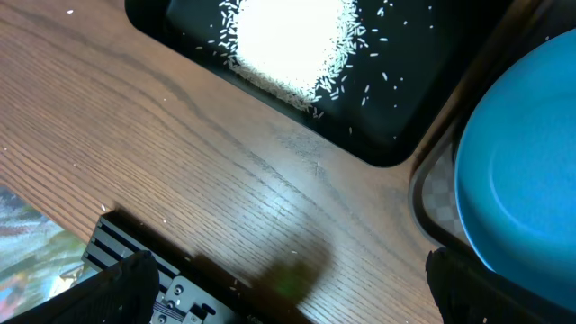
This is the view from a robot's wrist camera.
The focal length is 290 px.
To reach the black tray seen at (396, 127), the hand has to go right.
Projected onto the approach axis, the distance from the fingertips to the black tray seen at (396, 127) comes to 17.0 centimeters.
